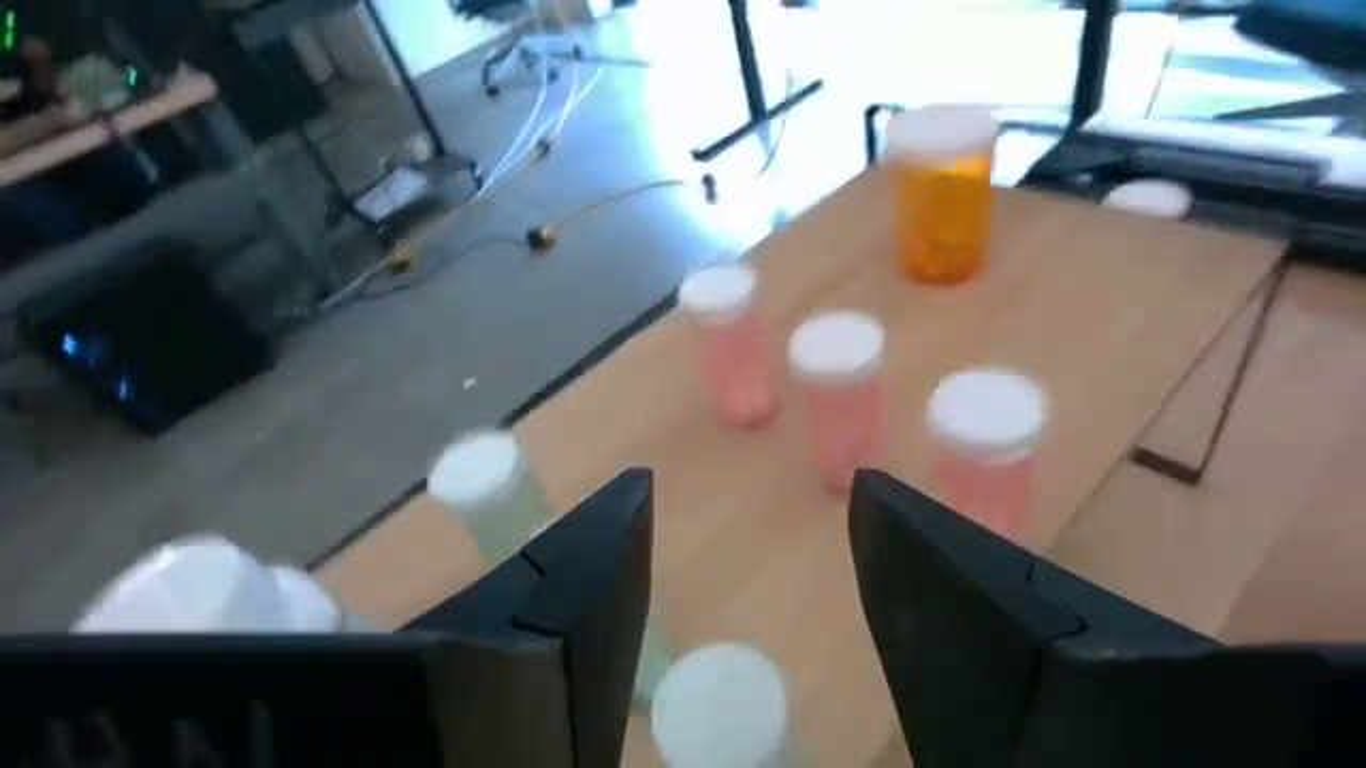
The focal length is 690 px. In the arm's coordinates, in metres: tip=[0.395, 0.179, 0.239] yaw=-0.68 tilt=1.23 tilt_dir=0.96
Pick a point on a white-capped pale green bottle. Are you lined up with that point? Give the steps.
White-capped pale green bottle: at (716, 700)
Going straight down, the gripper lands at: (783, 649)
Error right in the image ≈ -0.014 m
Error up in the image ≈ -0.009 m
Image right, in the arm's axes = (cos(yaw), sin(yaw)) = (cos(-0.68), sin(-0.68)) = (0.778, -0.629)
Image up, in the arm's axes = (-sin(yaw), cos(yaw)) = (0.629, 0.778)
Move = error right × image right + error up × image up = -0.014 × (0.778, -0.629) + (-0.009) × (0.629, 0.778) = (-0.017, 0.002) m
New position = tip + move = (0.395, 0.179) + (-0.017, 0.002) = (0.378, 0.181) m
Length of the move = √((-0.017)² + 0.002²) = 0.017 m
Lined up (within 0.02 m)? 0.017 < 0.02, so yes
